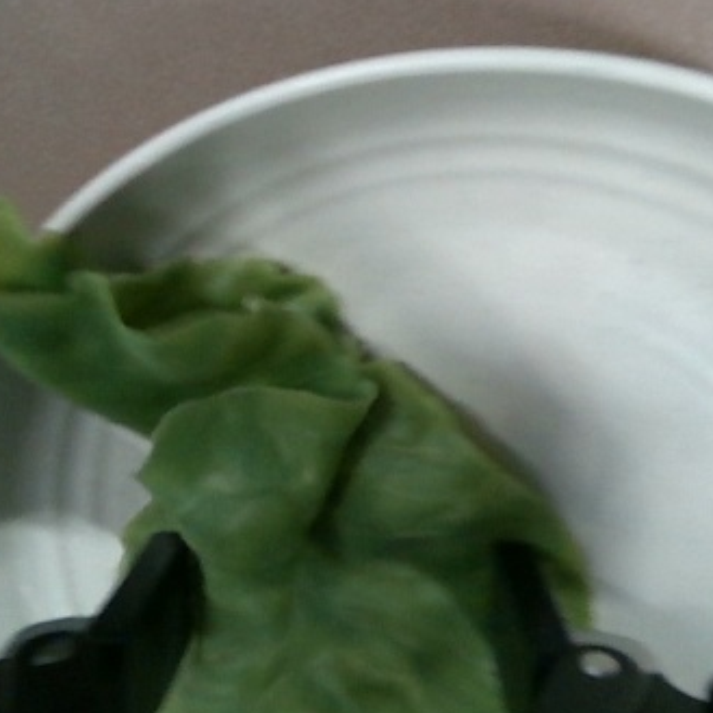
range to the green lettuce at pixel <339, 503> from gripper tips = 3 cm.
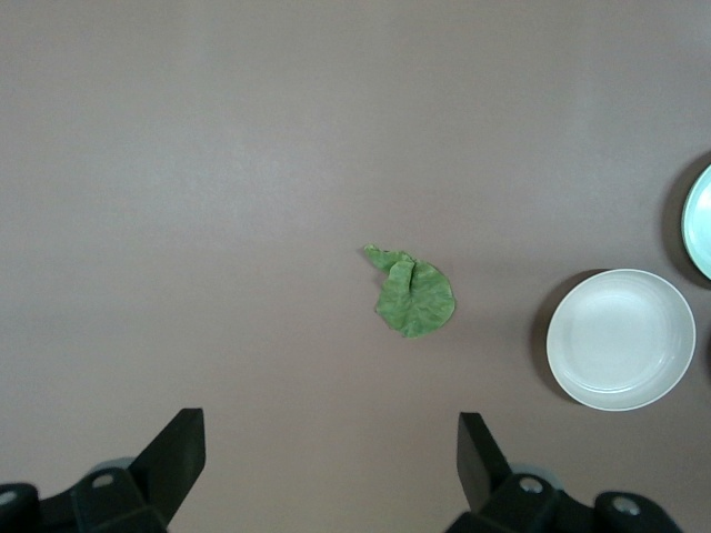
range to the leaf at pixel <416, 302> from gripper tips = 44 cm.
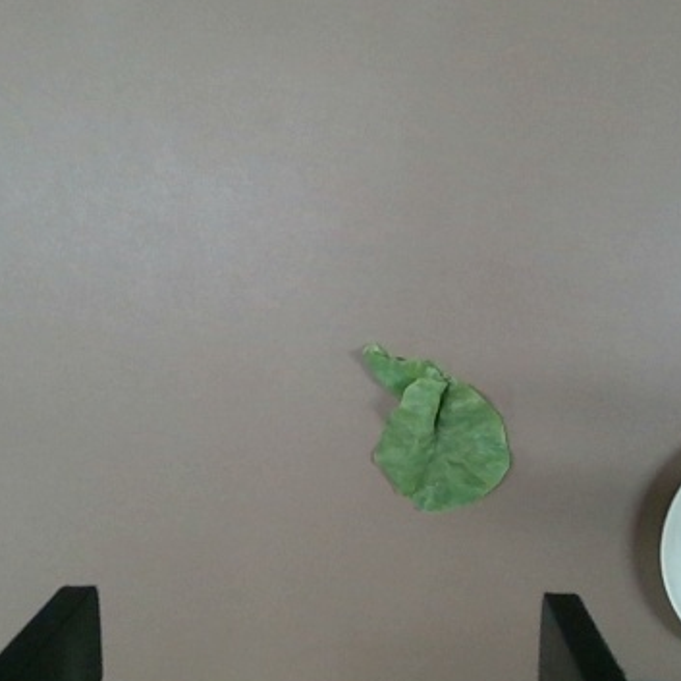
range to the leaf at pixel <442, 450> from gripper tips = 44 cm.
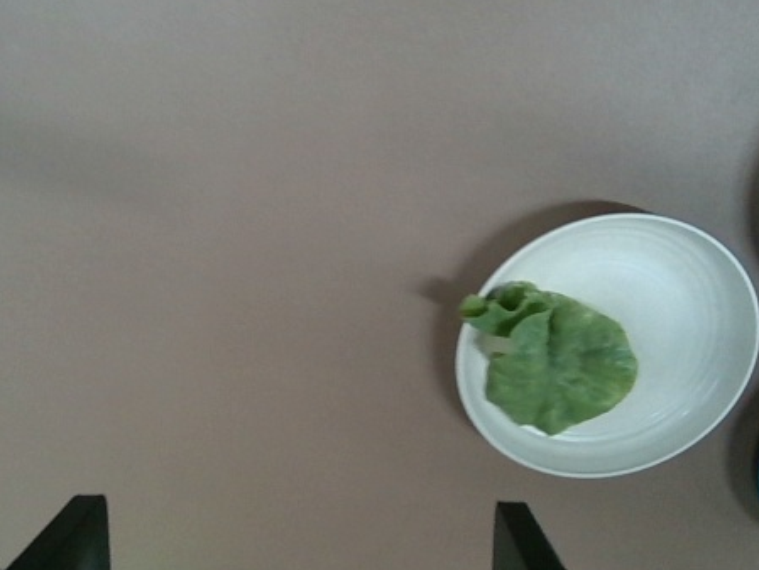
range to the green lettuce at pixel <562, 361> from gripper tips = 33 cm.
